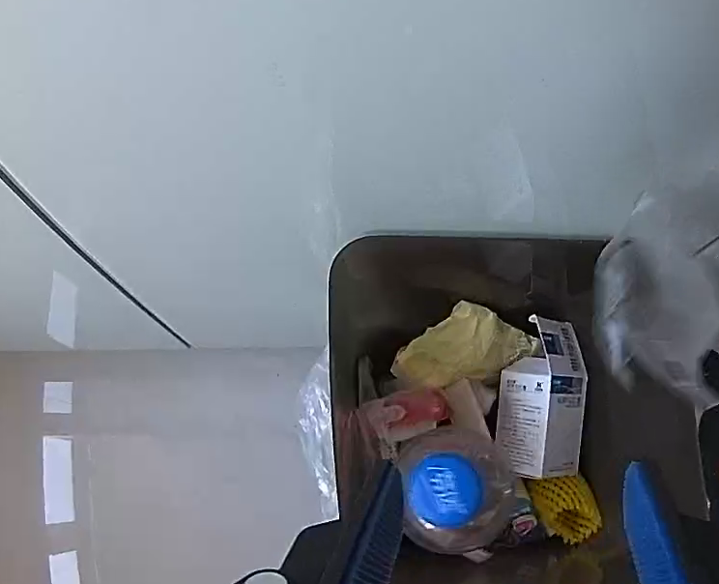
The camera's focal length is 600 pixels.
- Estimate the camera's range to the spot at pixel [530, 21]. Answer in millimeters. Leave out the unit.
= 158
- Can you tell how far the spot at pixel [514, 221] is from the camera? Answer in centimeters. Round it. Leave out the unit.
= 30
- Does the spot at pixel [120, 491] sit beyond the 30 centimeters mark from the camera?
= Yep
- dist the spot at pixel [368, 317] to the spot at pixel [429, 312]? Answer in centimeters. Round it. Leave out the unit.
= 6
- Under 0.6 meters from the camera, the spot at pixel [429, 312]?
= Yep
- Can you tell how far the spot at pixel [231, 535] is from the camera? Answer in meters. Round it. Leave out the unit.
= 0.61
